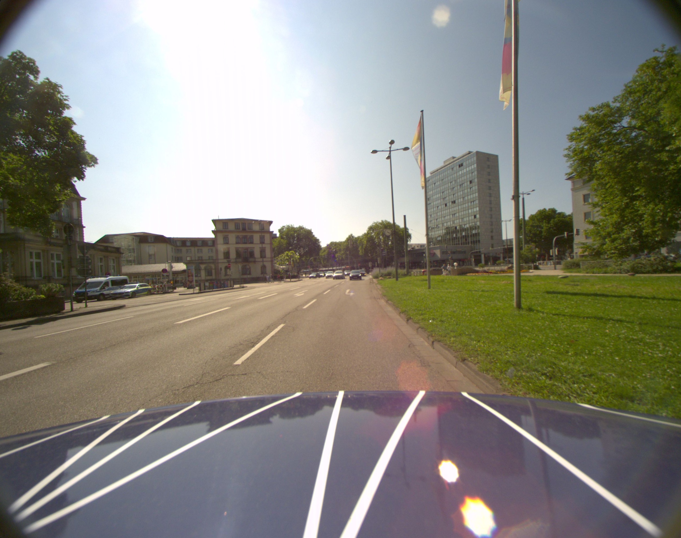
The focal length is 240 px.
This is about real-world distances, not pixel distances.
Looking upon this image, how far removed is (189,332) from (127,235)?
90.8m

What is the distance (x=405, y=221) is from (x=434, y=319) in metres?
27.6

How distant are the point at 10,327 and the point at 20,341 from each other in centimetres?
342

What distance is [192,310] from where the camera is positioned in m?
11.7

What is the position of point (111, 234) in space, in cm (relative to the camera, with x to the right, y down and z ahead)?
(-7156, -1160, 7435)

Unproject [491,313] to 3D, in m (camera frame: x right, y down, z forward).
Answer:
(4.33, 1.22, 6.94)

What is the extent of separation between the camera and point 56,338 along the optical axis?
7.17m

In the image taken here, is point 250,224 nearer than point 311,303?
No

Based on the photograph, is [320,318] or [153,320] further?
[153,320]

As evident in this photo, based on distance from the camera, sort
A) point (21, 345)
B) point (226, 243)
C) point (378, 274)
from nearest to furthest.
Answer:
point (21, 345) < point (378, 274) < point (226, 243)

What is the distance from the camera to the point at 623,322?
532cm

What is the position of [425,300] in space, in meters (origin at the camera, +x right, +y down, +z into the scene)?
(3.46, 1.21, 9.93)

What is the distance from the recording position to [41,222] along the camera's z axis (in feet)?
39.0

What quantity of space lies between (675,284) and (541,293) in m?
6.55

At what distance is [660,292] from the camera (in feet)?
27.6

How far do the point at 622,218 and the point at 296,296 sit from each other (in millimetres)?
28445

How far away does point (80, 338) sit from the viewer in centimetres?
697

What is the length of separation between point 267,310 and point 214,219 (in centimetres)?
5717

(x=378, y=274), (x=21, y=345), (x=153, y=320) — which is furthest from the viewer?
(x=378, y=274)

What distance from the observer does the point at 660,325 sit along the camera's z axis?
4.91m

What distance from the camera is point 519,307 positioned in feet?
23.5

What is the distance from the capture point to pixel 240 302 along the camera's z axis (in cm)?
1381

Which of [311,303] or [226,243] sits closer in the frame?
[311,303]
